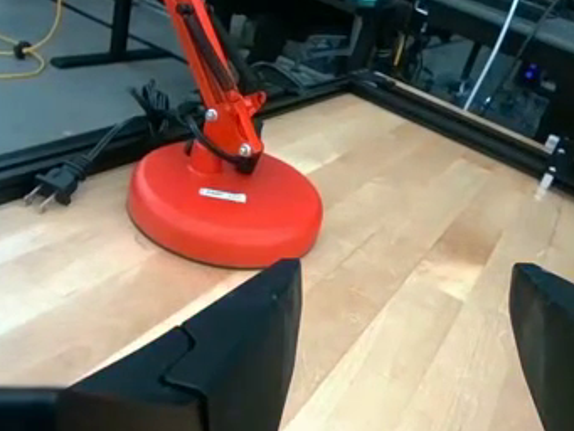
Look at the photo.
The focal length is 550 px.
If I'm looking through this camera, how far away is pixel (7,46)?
289.6 cm
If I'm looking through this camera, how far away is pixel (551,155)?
74.7 cm
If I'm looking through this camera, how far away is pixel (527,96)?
103.3 cm
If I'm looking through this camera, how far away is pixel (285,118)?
64.6 cm
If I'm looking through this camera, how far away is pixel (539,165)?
70.4 cm
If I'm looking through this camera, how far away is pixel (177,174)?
41.8 cm
